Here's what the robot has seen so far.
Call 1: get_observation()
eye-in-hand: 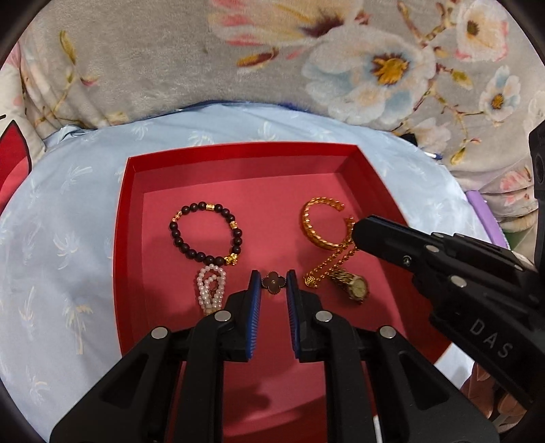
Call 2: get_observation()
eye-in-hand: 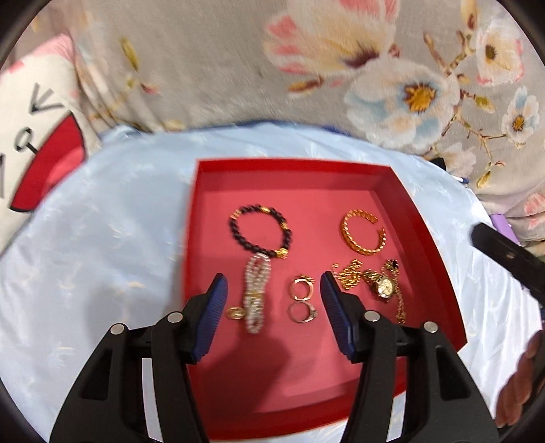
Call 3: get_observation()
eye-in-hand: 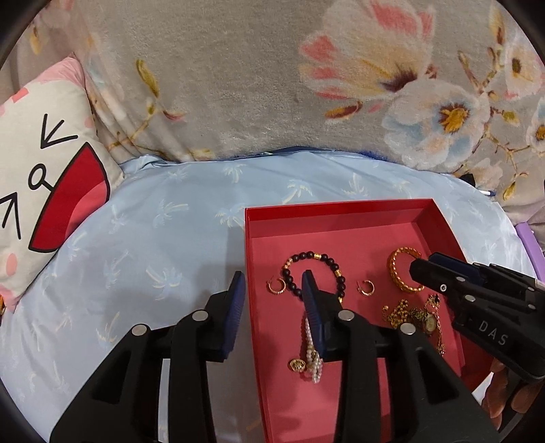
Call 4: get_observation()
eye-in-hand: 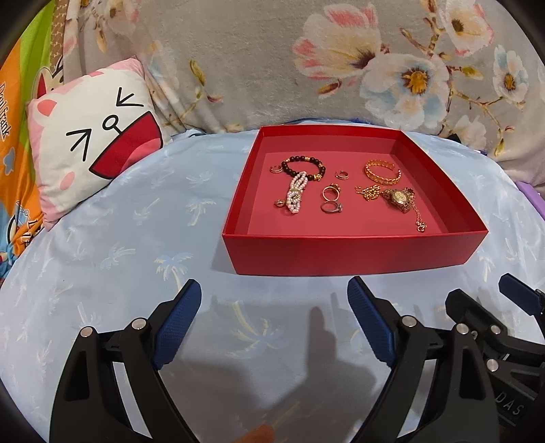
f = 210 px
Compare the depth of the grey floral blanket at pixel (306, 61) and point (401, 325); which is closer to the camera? point (401, 325)
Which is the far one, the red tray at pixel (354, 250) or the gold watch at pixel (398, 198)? the gold watch
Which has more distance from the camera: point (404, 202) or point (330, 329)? point (404, 202)
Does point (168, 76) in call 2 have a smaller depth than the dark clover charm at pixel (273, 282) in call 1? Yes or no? no
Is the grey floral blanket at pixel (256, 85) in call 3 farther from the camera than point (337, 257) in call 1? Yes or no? yes
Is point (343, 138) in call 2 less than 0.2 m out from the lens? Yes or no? no
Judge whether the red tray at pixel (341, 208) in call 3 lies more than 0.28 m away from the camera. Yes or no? no
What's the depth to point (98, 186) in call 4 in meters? 0.313 m
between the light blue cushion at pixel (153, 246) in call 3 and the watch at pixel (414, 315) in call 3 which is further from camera the light blue cushion
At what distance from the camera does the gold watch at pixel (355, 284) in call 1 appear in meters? 0.166 m
